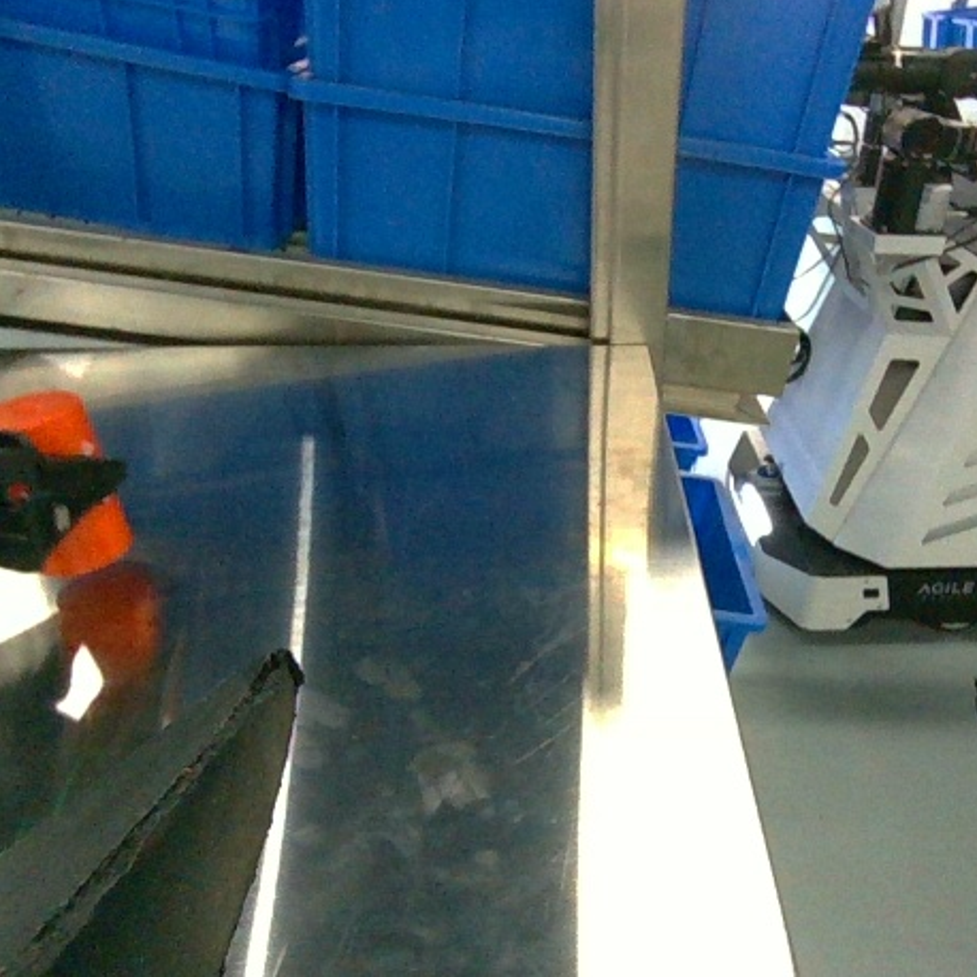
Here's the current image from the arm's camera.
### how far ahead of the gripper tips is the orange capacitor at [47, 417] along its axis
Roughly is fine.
29 centimeters in the pointing direction.

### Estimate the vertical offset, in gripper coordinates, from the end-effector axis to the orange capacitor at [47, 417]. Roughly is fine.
It's 11 centimeters down in the gripper's frame.

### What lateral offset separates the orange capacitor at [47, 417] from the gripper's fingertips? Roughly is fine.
26 centimeters left, approximately.

